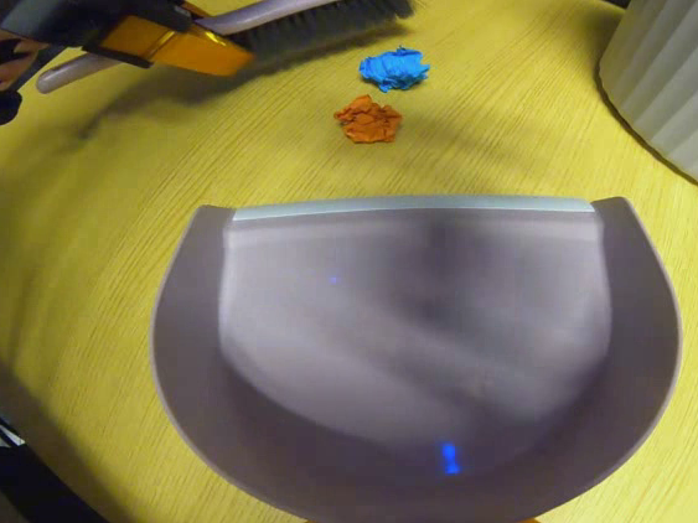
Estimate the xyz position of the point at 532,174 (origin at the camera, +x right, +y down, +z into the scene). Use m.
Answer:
(0.117, -0.070, 0.237)

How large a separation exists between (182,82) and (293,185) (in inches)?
8.21

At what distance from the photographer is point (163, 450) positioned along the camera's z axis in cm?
19.9

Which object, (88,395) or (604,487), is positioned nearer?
(604,487)

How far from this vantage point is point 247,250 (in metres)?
0.202

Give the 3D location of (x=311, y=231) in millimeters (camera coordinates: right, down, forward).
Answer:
(-19, -17, 197)

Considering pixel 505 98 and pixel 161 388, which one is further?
pixel 505 98

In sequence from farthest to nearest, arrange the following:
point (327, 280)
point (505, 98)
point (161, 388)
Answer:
point (505, 98) > point (327, 280) > point (161, 388)

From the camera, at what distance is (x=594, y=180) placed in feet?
0.753

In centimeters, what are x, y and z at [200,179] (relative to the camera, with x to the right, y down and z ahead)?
(-11.0, -7.1, 27.2)

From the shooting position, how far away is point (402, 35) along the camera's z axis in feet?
1.023

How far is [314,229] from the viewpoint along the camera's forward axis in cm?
19.7

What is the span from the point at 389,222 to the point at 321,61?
0.220 meters

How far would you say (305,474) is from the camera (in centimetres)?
13.5

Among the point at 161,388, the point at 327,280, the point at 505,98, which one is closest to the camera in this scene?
the point at 161,388

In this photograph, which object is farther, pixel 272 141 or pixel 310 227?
pixel 272 141

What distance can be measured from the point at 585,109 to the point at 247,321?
29.8 cm

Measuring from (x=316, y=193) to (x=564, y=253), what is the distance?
0.154 m

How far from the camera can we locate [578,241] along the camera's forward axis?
0.565ft

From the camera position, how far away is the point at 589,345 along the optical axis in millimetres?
155

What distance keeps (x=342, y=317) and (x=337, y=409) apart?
48mm

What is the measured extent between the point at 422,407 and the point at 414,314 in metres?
0.048

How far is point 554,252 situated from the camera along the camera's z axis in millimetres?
173
